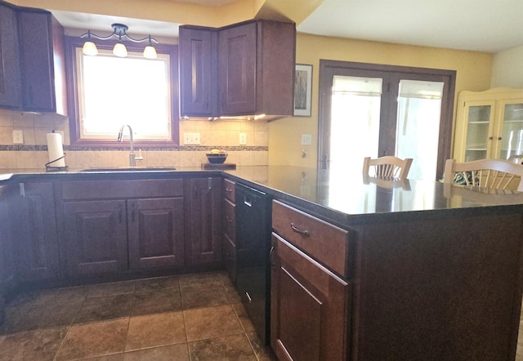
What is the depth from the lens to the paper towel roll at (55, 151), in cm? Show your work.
Edge pixels: (55, 132), (57, 167)
Real size across the line of sight ≈ 28.4 cm
Size in the image = sqrt((57 - 55)^2 + (167 - 132)^2) = 35 px
Focal length ≈ 310 px
Depth = focal length * real size / size in the image = 310 * 28.4 / 35 = 251.5 cm
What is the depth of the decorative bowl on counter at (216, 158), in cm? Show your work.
Edge pixels: (206, 155), (227, 155)
Real size across the line of sight ≈ 19.5 cm
Size in the image = 227 - 206 = 21 px
Depth = focal length * real size / size in the image = 310 * 19.5 / 21 = 287.9 cm
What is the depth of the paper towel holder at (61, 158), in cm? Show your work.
Edge pixels: (45, 167), (68, 167)
Real size across the line of sight ≈ 18.2 cm
Size in the image = 68 - 45 = 23 px
Depth = focal length * real size / size in the image = 310 * 18.2 / 23 = 245.3 cm
